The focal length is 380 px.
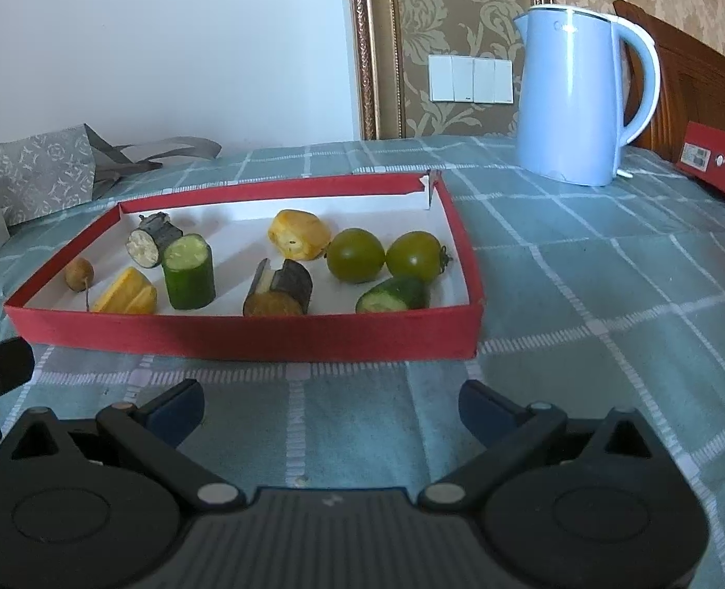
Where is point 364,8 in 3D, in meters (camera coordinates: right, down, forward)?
(0.014, -0.481, 0.526)

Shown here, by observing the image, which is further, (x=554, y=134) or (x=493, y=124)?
(x=493, y=124)

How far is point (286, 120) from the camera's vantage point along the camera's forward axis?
714 mm

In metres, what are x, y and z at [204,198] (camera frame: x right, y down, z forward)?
(-0.147, -0.091, 0.337)

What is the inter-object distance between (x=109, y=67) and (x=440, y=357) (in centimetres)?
84.5

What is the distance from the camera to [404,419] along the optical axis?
16.6 centimetres

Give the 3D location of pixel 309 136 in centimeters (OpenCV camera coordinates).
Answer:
(-10.3, -32.2, 73.9)

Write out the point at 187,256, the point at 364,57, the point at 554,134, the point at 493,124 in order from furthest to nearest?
1. the point at 493,124
2. the point at 364,57
3. the point at 554,134
4. the point at 187,256

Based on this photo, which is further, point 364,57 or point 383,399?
point 364,57

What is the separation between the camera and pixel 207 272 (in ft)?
0.74

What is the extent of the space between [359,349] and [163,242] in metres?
0.19

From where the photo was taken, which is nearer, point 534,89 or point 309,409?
point 309,409

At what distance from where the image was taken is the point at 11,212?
39.1 centimetres

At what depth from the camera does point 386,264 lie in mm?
243

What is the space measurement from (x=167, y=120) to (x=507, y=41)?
698mm

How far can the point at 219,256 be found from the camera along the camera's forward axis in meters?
0.29

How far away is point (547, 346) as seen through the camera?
0.654 ft

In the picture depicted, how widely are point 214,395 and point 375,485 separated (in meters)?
0.09

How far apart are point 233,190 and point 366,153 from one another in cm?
25.2

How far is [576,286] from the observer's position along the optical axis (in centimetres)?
24.5

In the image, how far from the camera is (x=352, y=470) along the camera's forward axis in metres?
0.15

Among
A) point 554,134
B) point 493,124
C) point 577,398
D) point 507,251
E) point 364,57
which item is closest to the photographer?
point 577,398

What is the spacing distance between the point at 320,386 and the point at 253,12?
733 mm
